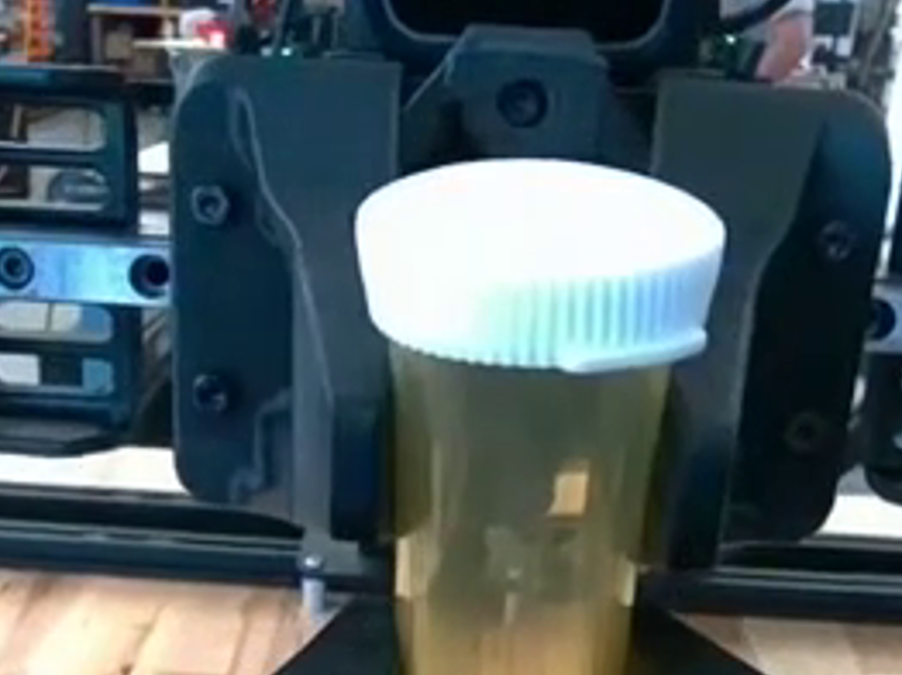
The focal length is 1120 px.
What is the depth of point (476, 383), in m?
0.08
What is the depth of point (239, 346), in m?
0.15
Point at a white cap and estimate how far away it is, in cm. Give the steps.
Location: (538, 263)
Endpoints: (360, 252), (718, 275)
Size in pixels = √((718 − 360)² + (275 − 252)²) = 359 px
True size ≈ 2.6 cm
Depth = focal length × true size ÷ size in pixels = 1120 × 2.6 ÷ 359 = 8.1 cm
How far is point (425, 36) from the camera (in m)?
0.17
